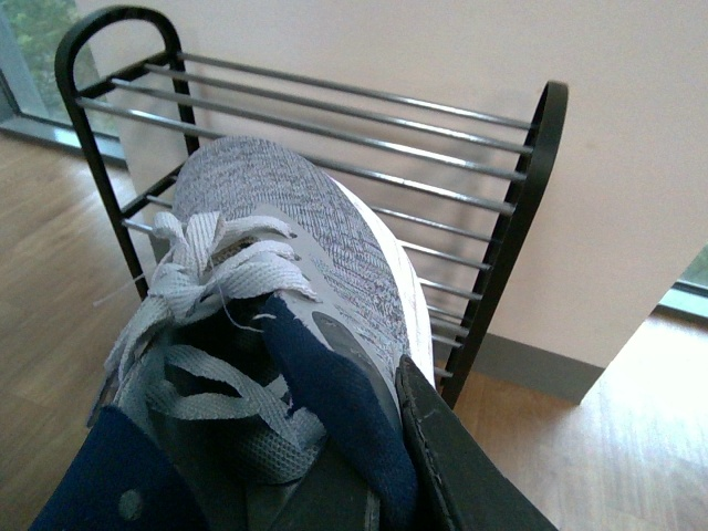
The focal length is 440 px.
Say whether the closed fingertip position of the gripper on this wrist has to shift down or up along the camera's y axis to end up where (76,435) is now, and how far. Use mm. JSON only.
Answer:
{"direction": "down", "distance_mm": 270}

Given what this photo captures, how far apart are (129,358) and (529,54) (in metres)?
0.507

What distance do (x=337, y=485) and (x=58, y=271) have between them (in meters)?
1.318

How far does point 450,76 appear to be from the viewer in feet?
1.666

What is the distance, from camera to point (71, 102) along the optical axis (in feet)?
1.561

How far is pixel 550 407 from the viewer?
905 mm

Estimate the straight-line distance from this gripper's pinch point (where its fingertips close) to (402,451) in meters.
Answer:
0.033

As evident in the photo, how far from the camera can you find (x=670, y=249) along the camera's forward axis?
0.556 m

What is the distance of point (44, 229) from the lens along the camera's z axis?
1.260m

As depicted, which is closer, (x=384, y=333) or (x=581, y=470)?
(x=384, y=333)

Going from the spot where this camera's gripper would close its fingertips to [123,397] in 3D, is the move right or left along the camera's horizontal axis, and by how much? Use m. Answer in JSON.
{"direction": "left", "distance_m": 0.057}

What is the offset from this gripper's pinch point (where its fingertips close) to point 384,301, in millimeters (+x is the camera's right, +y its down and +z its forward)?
(1, -13, 33)

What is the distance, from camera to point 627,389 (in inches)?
37.48

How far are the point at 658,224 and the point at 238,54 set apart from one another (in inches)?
22.64

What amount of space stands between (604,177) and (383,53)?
0.302 meters

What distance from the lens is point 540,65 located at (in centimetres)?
47.2

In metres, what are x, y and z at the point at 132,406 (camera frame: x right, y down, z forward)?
(-0.047, 0.029, 0.092)

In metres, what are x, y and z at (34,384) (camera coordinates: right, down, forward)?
(-0.628, 0.224, 0.858)

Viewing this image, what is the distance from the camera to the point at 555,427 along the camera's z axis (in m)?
0.860

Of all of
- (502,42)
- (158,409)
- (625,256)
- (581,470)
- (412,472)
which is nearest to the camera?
(412,472)

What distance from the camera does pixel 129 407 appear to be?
0.092 m

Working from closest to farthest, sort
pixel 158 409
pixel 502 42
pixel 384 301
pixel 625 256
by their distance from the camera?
pixel 158 409 → pixel 384 301 → pixel 502 42 → pixel 625 256

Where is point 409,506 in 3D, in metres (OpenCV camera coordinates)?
(0.008, 0.035, 0.065)

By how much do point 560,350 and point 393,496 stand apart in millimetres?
721

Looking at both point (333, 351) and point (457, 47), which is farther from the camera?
point (457, 47)

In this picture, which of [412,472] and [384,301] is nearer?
[412,472]
